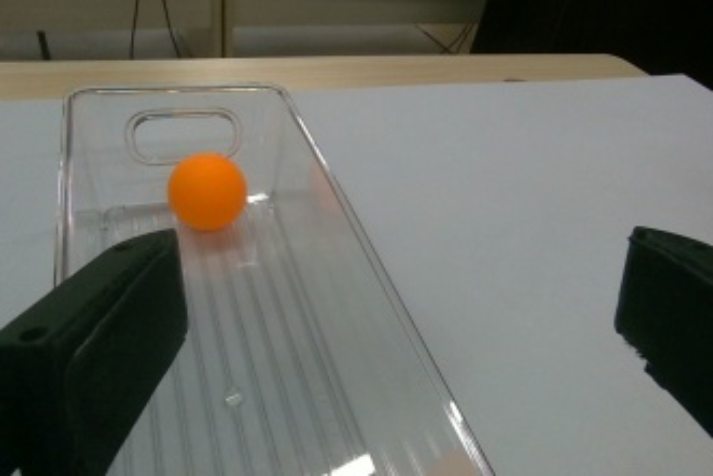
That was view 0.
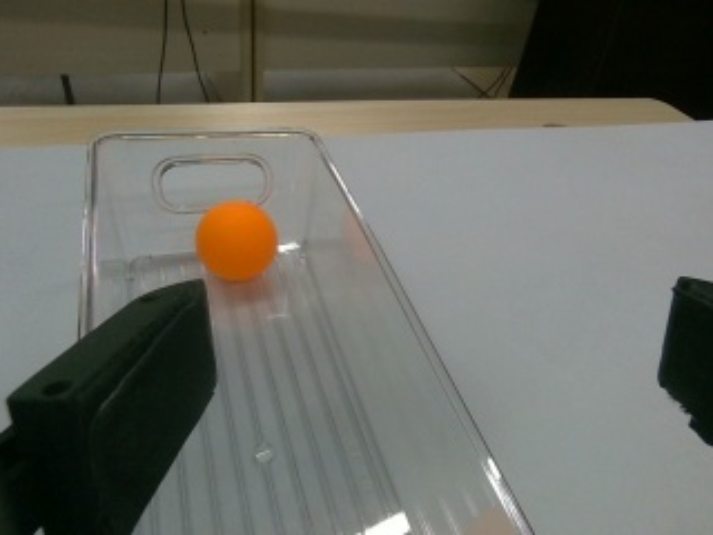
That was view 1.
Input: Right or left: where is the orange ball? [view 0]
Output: Left.
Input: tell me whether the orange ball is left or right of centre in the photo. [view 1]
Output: Left.
